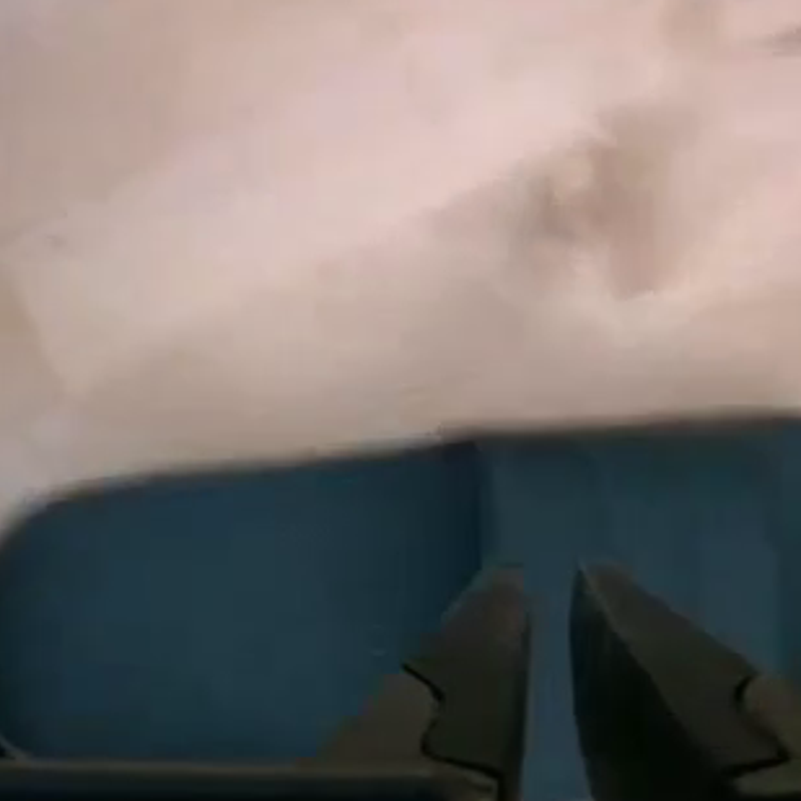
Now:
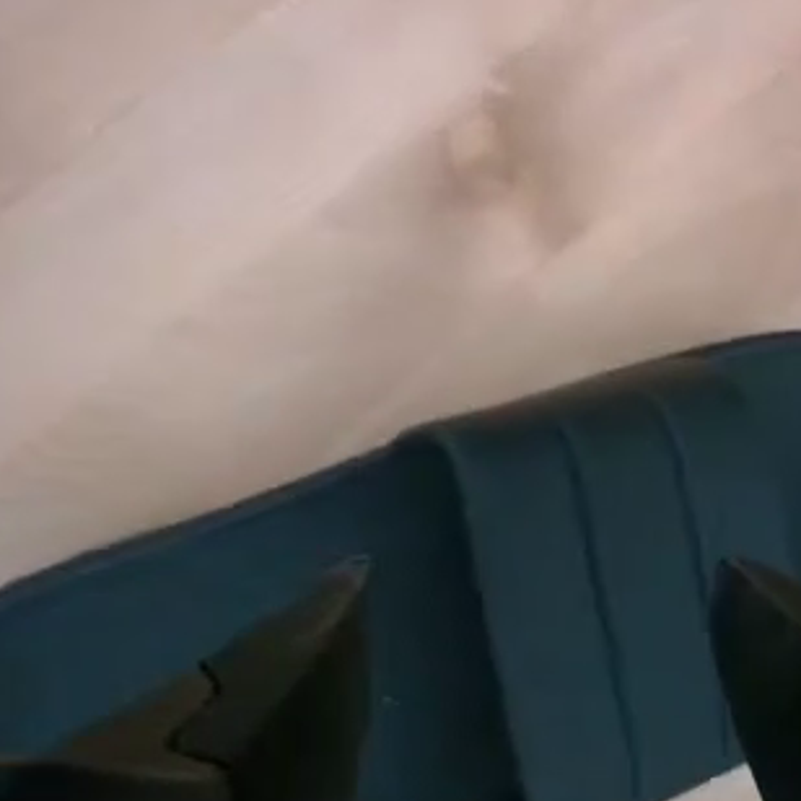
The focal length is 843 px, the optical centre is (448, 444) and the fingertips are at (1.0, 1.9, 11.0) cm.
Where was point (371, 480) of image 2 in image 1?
[410, 468]
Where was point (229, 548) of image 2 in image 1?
[275, 493]
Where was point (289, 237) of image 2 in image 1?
[388, 235]
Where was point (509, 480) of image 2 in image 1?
[536, 497]
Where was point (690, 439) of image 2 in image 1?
[705, 491]
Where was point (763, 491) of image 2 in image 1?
[760, 553]
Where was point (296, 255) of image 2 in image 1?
[392, 251]
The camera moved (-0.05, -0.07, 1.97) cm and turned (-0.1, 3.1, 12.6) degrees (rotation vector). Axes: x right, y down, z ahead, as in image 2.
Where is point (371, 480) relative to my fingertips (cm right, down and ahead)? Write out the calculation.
Match in image 1: (410, 468)
Lens distortion: small
With the camera's turn undone = (410, 468) rotated by (0.1, -3.1, -12.6) degrees = (371, 479)
Shift in y = 479 − 480 = -1 px, too small to triangulate
Depth ≈ 18.8 cm
Right of the camera = (x − centre x) × depth / focal length = (371 − 448) × 18.8 / 843 = -1.7 cm
Down from the camera = (y − centre y) × depth / focal length = (480 − 444) × 18.8 / 843 = 0.8 cm
Offset = (right, down, depth) − fingertips = (-1.7, 0.8, 18.8) − (1.0, 1.9, 11.0) = (-2.7, -1.1, 7.8) cm
Between the fingers? no
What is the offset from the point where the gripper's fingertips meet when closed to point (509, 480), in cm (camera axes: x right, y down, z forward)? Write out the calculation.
Match in image 1: (536, 497)
Lens distortion: small
With the camera's turn undone = (536, 497) rotated by (0.1, -3.1, -12.6) degrees = (500, 480)
Shift in x = 500 − 509 = -9 px, too small to triangulate
Depth ≈ 15.2 cm
Right of the camera = (x − centre x) × depth / focal length = (509 − 448) × 15.2 / 843 = 1.1 cm
Down from the camera = (y − centre y) × depth / focal length = (480 − 444) × 15.2 / 843 = 0.6 cm
Offset = (right, down, depth) − fingertips = (1.1, 0.6, 15.2) − (1.0, 1.9, 11.0) = (0.1, -1.3, 4.2) cm
Between the fingers? no
